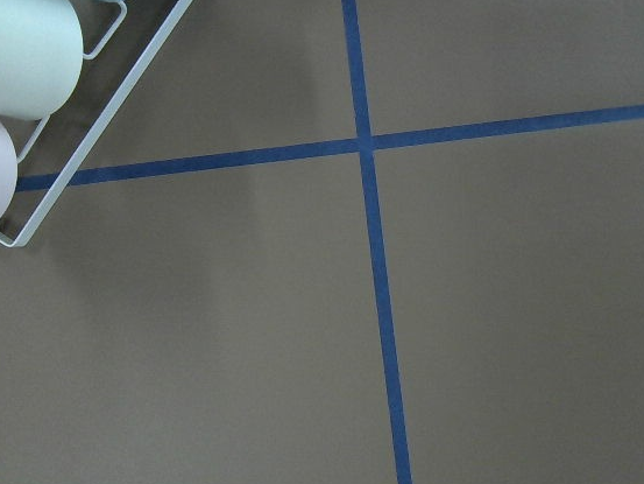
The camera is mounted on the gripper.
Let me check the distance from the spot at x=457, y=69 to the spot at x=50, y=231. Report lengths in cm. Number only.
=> 30.7
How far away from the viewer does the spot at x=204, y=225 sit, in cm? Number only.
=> 38.4
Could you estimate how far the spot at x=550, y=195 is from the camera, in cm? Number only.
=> 37.7
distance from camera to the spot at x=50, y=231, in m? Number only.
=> 0.386
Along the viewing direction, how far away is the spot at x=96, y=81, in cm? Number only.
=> 38.2
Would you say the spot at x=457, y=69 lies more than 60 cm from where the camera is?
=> No
